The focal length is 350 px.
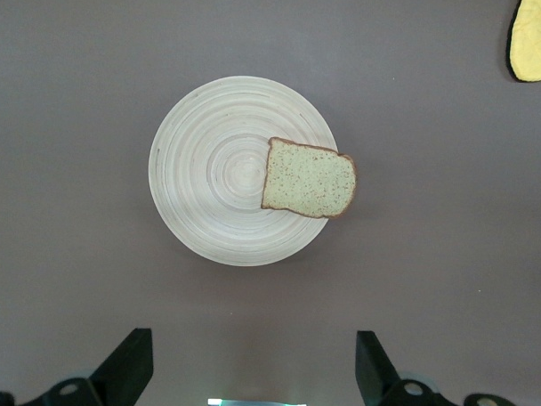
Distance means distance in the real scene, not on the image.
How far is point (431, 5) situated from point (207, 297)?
1.991ft

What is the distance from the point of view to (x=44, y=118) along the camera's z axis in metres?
0.562

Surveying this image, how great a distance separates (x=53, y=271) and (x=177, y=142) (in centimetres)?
33.5

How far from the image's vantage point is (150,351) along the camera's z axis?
152 mm

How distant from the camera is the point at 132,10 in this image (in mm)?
525

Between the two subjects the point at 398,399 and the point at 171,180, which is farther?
the point at 171,180

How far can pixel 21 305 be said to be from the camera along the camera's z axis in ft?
2.085

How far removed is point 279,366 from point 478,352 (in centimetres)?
38.6

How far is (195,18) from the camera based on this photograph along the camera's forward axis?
20.78 inches

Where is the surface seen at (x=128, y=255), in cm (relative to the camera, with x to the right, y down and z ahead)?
(-25.2, 9.4, 61.4)

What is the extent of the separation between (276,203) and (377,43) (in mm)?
296

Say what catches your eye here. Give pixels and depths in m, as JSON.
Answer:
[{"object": "bread", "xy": [309, 178], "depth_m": 0.531}, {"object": "plate", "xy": [213, 176], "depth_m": 0.571}]

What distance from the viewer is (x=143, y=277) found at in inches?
24.52

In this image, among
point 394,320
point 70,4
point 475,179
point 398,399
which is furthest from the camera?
point 394,320

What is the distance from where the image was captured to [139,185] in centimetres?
58.8

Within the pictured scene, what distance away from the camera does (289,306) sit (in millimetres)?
634

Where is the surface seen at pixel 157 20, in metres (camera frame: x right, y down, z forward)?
(-0.173, -0.278, 0.529)

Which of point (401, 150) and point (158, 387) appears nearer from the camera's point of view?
point (401, 150)
